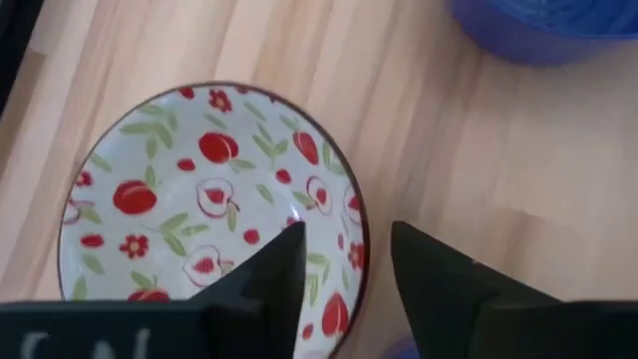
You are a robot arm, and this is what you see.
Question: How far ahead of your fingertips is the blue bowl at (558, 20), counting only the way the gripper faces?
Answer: 8.0 cm

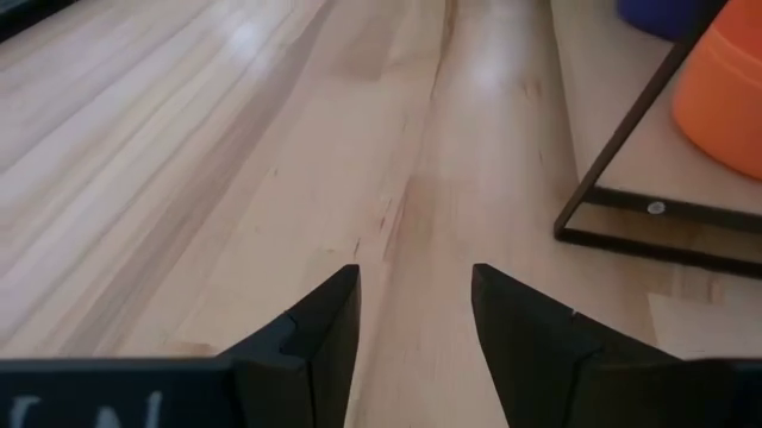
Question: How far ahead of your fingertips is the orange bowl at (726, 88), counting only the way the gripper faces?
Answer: 9.9 cm

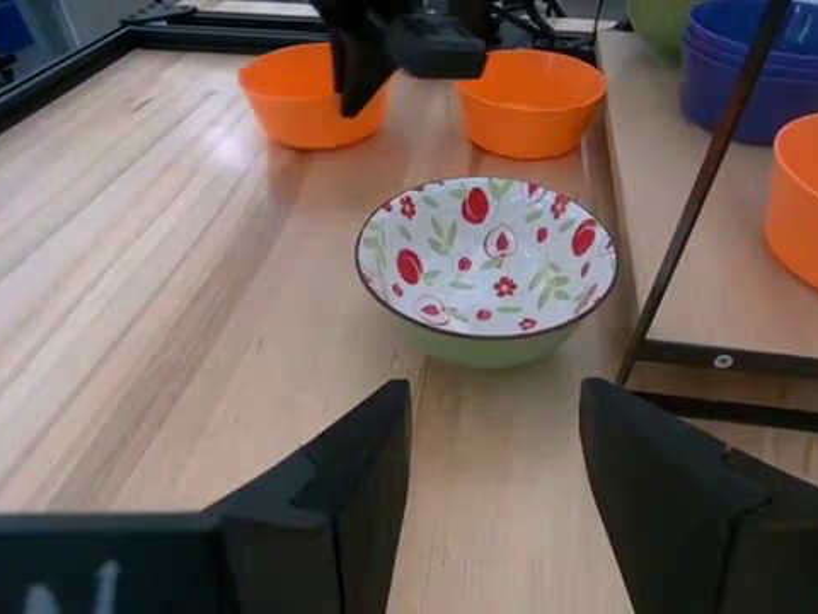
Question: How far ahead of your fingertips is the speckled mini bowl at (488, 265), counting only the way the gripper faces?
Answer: 20.1 cm

